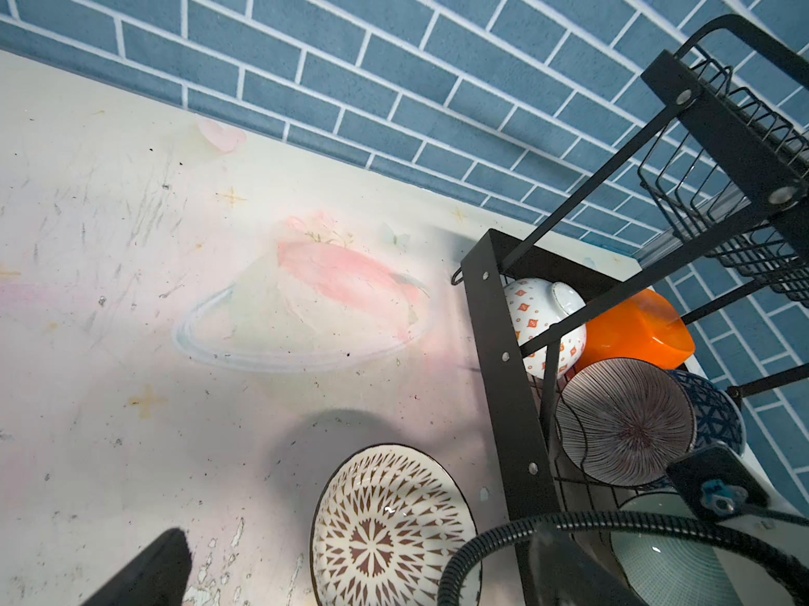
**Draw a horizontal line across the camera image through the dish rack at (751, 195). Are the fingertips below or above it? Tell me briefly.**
In the camera image, the fingertips are below the dish rack at (751, 195).

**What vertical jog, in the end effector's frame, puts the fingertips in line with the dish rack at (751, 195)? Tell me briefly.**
About 0.068 m up.

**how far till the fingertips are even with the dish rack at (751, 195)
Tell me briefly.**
Roughly 0.138 m ahead of the tips.

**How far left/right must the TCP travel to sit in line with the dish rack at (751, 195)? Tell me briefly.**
From here, 0.216 m right.

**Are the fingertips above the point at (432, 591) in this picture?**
Yes.

